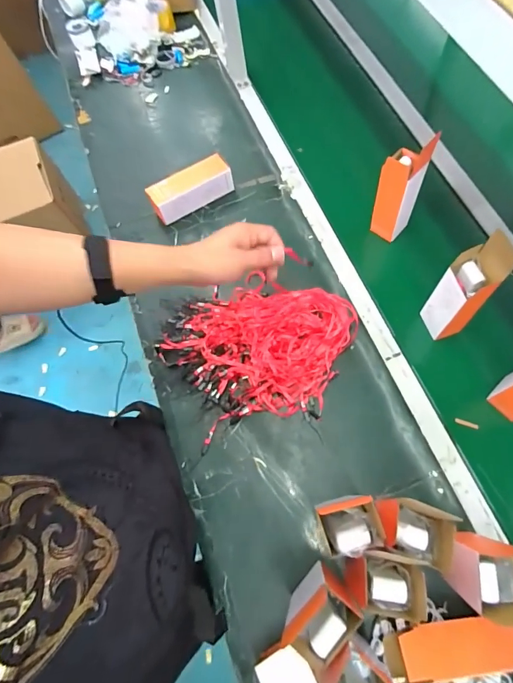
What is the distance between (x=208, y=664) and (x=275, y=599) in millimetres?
904

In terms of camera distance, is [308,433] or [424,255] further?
[424,255]

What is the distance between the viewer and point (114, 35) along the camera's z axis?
1.135 m

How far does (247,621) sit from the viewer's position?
600 mm

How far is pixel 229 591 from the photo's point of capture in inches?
24.26

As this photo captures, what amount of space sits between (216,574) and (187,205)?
2.289ft

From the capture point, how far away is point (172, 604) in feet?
1.299

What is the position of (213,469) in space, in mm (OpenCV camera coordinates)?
(-59, 212, 685)

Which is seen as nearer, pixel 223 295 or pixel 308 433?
pixel 308 433

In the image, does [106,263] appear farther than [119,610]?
Yes

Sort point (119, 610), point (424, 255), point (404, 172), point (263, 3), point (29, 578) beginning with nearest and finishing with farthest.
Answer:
point (29, 578)
point (119, 610)
point (404, 172)
point (424, 255)
point (263, 3)

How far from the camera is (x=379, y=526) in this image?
0.453 meters

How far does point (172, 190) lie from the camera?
2.724ft

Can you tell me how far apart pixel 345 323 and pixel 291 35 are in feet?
3.363

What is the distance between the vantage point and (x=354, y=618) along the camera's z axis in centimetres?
45.8

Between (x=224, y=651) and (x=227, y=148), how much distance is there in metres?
1.469

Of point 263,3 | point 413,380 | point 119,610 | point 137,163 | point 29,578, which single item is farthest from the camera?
point 263,3

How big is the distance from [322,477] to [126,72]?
45.80 inches

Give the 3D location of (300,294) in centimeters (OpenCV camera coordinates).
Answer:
(9.9, -9.5, 75.1)

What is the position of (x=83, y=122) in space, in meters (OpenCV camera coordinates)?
(-0.420, -0.567, 1.049)

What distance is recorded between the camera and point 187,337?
752mm

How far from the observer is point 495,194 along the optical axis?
3.015 feet

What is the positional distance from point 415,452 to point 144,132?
98.2cm
